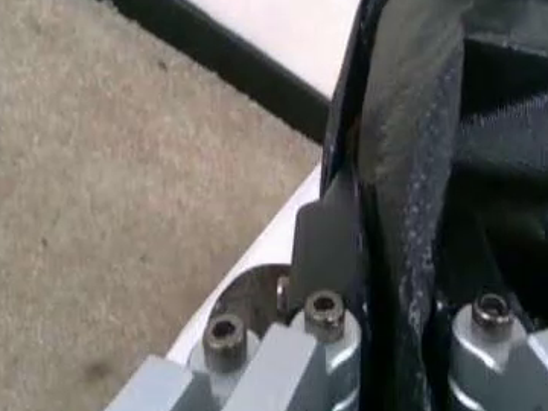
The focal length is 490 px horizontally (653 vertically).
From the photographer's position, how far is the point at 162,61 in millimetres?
573

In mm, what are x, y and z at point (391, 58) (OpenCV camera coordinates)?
(33, -31, 133)

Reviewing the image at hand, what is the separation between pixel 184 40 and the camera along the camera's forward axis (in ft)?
1.914

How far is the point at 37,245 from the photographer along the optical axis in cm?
41.9

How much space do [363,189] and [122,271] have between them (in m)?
0.359

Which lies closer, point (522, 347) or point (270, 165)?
point (522, 347)

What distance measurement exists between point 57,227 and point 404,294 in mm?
394

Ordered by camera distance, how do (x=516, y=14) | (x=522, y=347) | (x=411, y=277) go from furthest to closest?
1. (x=516, y=14)
2. (x=411, y=277)
3. (x=522, y=347)

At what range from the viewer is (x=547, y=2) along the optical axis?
0.430 ft

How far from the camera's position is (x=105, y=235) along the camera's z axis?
1.477 ft

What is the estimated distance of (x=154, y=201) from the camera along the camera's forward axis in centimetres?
49.0

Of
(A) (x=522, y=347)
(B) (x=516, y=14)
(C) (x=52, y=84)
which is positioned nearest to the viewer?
(A) (x=522, y=347)

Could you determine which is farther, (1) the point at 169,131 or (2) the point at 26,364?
(1) the point at 169,131

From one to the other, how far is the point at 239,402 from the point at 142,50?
1.763 feet

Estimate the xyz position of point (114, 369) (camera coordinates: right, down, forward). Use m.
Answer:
(-0.121, 0.095, 0.402)

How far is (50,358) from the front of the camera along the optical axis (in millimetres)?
385

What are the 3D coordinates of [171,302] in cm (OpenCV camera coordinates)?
(-8.8, 6.4, 45.1)

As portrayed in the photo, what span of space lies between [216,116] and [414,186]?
0.488 meters

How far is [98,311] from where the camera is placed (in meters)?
0.418

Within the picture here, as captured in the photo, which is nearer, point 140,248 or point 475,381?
point 475,381

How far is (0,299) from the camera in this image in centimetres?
38.9

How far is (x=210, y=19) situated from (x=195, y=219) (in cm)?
18.3

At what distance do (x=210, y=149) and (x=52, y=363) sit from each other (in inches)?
9.20
